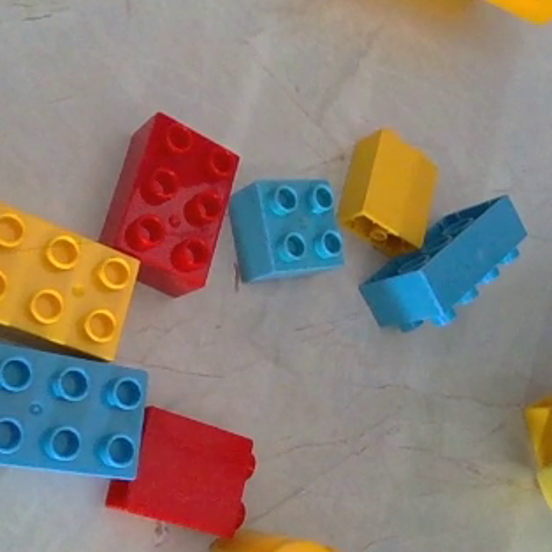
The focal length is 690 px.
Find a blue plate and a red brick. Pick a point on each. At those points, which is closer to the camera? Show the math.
Blue plate: pixel (30, 405), depth ~ 18.4 cm
Red brick: pixel (183, 472), depth ~ 20.6 cm
Compare the depths: 18.4 < 20.6
Closer: blue plate
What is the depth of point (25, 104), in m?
0.214
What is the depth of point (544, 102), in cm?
34.3
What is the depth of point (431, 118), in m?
0.301
